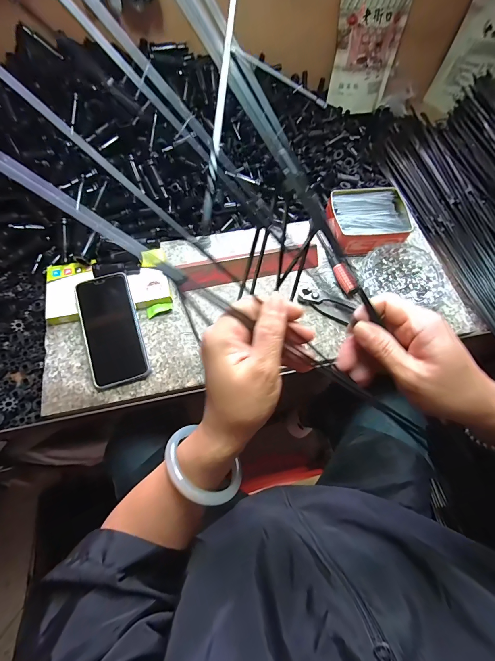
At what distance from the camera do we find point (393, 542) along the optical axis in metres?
0.289

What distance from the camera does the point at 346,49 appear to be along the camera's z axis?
60.1 centimetres

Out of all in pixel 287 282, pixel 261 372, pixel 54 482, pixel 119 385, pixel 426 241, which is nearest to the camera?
pixel 261 372

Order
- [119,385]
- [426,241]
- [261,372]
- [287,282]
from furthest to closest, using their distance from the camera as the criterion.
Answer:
[426,241], [287,282], [119,385], [261,372]

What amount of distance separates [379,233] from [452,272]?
15.4 centimetres

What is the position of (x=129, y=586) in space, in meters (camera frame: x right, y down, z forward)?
(-0.090, 0.197, 0.234)

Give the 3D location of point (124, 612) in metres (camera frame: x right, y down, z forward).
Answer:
(-0.091, 0.209, 0.226)

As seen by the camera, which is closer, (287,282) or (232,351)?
(232,351)

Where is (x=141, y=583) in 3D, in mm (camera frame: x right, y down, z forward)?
(-83, 198, 239)

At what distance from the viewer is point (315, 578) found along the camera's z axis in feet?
0.777

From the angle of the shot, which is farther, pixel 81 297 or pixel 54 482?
pixel 54 482

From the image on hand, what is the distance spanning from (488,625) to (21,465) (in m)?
0.831

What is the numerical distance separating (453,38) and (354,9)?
0.895 ft

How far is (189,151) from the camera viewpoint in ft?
1.757

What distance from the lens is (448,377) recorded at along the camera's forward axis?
216 mm

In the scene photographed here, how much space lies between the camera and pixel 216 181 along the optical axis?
55.1 cm

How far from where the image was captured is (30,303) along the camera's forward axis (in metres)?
0.475

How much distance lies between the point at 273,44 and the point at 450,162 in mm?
426

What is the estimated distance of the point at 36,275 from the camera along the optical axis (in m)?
0.489

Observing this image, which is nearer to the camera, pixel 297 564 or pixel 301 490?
pixel 297 564

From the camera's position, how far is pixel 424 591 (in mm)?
235

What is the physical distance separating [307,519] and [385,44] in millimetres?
848

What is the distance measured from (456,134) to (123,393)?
79.7cm
